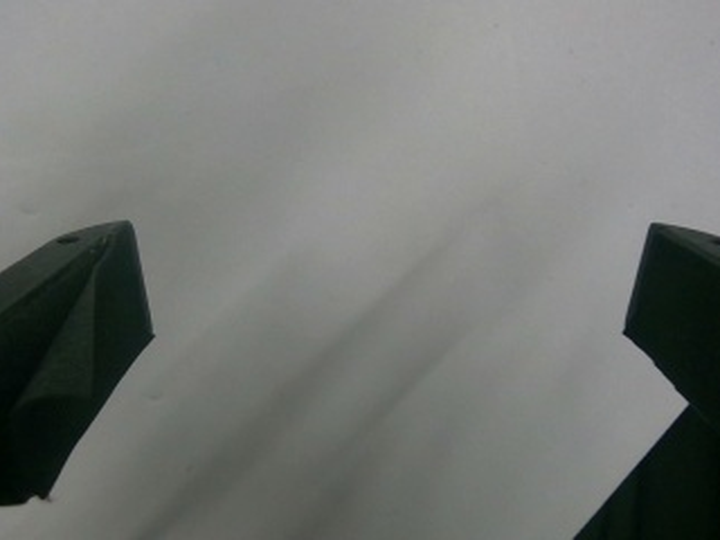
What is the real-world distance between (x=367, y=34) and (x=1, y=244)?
0.11 m

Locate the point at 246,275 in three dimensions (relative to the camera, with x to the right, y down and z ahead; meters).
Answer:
(-0.030, 0.002, 0.131)

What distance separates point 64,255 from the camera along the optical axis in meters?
0.07

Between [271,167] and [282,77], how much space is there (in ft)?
0.08

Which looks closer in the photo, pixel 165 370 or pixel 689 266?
pixel 689 266

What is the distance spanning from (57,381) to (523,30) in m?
0.14

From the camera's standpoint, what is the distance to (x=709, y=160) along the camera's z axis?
0.491 feet

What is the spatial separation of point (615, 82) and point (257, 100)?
10.6cm

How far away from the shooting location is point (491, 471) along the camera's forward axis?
0.457ft

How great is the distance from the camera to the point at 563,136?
14.3 centimetres

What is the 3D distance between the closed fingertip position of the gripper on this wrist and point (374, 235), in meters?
0.03

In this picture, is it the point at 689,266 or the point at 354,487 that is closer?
the point at 689,266

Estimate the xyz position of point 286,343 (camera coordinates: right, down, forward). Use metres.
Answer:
(-0.020, 0.020, 0.132)

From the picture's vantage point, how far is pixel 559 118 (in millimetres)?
143

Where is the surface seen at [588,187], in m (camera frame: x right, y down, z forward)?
(0.068, -0.024, 0.144)

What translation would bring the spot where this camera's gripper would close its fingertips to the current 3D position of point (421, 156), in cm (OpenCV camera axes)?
(1.1, -2.7, 3.0)

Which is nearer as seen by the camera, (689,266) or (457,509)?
(689,266)

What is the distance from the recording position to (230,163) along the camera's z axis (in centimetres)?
13.0

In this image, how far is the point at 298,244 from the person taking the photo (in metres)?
0.13

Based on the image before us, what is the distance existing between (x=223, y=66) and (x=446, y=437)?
119 millimetres

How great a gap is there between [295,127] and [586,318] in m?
0.10

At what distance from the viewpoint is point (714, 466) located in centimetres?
14.8

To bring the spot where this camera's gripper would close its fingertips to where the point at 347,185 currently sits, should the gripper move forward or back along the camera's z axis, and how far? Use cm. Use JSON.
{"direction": "forward", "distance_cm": 2.7}

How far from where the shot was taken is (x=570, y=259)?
14.3 centimetres

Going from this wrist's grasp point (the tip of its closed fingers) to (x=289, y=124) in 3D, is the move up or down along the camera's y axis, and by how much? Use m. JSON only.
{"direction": "up", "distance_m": 0.035}
